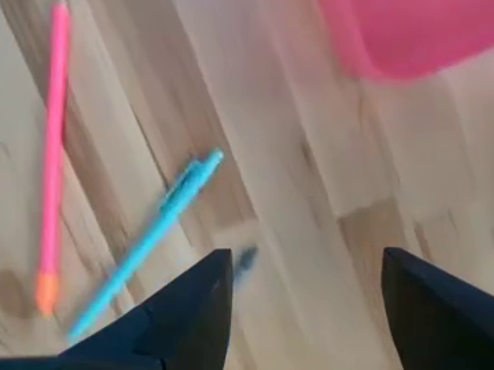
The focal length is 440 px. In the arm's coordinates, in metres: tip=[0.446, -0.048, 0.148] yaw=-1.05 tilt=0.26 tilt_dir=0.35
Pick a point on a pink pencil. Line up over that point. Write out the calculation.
Pink pencil: at (49, 270)
Where the gripper would land: (278, 193)
Offset right in the picture ≈ -0.134 m
Offset up in the picture ≈ -0.044 m
Picture right, in the arm's axes = (cos(yaw), sin(yaw)) = (cos(-1.05), sin(-1.05)) = (0.498, -0.867)
Picture up, in the arm's axes = (-sin(yaw), cos(yaw)) = (0.867, 0.498)
Move = offset right * picture right + offset up * picture up = -0.134 * (0.498, -0.867) + (-0.044) * (0.867, 0.498) = (-0.105, 0.094) m
Target = tip + move = (0.446, -0.048) + (-0.105, 0.094) = (0.341, 0.046) m
Distance to move = sqrt((-0.105)^2 + 0.094^2) = 0.141 m
Already lined up (within 0.02 m)? 0.141 >= 0.02, so no
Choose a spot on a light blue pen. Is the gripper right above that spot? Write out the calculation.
Light blue pen: at (199, 172)
Where the gripper would land: (278, 193)
Offset right in the picture ≈ -0.047 m
Offset up in the picture ≈ 0.013 m
Picture right, in the arm's axes = (cos(yaw), sin(yaw)) = (cos(-1.05), sin(-1.05)) = (0.498, -0.867)
Picture up, in the arm's axes = (-sin(yaw), cos(yaw)) = (0.867, 0.498)
Move = offset right * picture right + offset up * picture up = -0.047 * (0.498, -0.867) + 0.013 * (0.867, 0.498) = (-0.012, 0.047) m
Target = tip + move = (0.446, -0.048) + (-0.012, 0.047) = (0.434, -0.001) m
Distance to move = sqrt((-0.012)^2 + 0.047^2) = 0.049 m
Lined up (within 0.02 m)? 0.049 >= 0.02, so no
